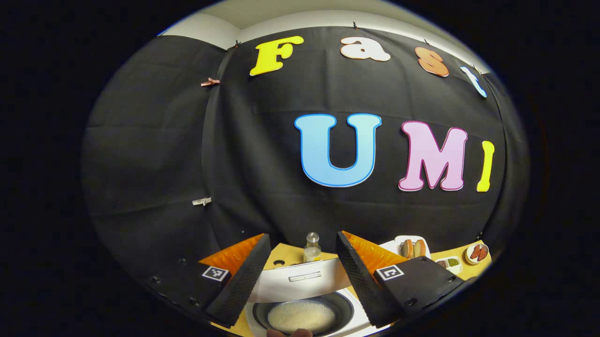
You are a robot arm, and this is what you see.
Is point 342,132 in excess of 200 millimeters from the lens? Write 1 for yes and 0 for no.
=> 1
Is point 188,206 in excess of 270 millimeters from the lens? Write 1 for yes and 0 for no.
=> 1
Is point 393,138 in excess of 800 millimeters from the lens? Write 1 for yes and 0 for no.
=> 0
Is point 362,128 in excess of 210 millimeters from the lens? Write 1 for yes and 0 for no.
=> 1
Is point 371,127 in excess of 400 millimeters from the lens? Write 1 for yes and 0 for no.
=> 1
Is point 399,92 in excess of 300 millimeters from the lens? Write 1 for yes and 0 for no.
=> 1
